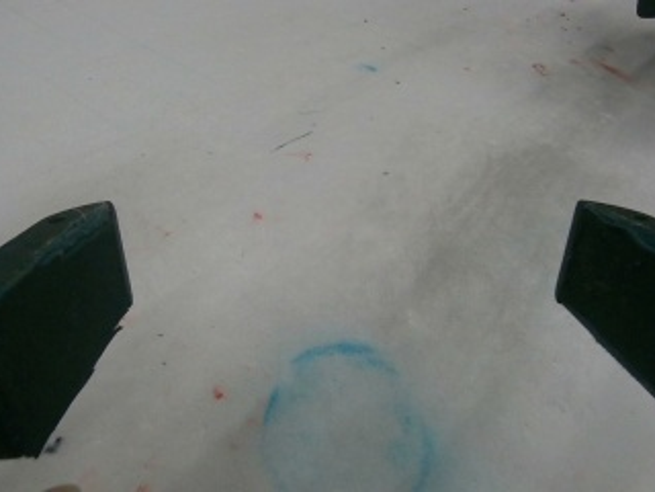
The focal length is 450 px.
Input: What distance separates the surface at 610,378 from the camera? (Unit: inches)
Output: Depth: 6.4 in.
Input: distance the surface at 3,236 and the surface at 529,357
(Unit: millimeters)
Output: Roughly 211 mm.
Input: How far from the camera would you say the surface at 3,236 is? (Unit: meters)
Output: It's about 0.175 m away.
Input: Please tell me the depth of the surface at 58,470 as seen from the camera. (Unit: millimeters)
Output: About 119 mm.
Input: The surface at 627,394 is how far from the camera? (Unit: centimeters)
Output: Estimated at 15.8 cm.
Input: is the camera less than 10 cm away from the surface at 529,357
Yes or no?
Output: no
